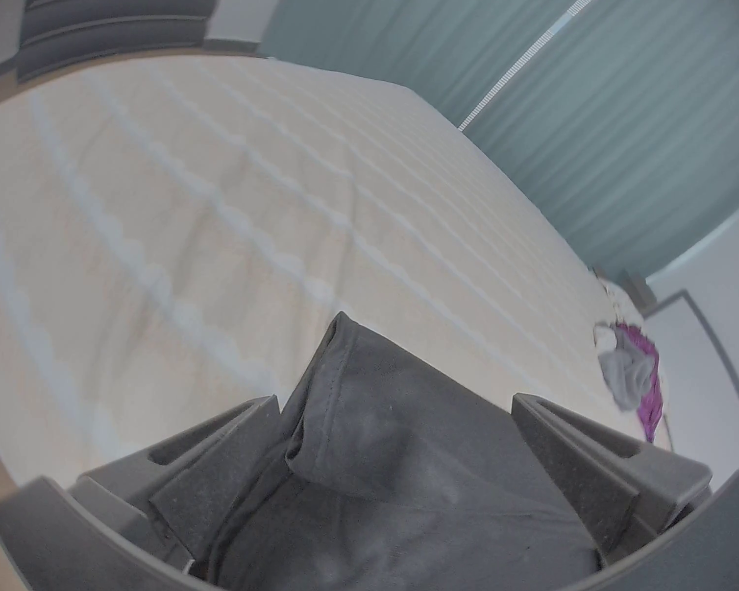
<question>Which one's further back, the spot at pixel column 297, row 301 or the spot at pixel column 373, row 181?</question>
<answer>spot at pixel column 373, row 181</answer>
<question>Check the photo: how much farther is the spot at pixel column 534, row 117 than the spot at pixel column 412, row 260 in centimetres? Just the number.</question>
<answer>75.4</answer>
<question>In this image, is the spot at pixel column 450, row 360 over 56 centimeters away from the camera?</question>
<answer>No.</answer>
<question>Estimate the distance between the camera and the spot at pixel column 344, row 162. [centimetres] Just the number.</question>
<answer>29.9</answer>
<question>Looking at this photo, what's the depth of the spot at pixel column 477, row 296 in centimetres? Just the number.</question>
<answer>30.1</answer>
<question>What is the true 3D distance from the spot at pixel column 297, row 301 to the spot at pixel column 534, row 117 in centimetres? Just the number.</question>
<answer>160.5</answer>
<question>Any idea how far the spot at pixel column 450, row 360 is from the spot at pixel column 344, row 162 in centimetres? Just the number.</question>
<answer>26.4</answer>
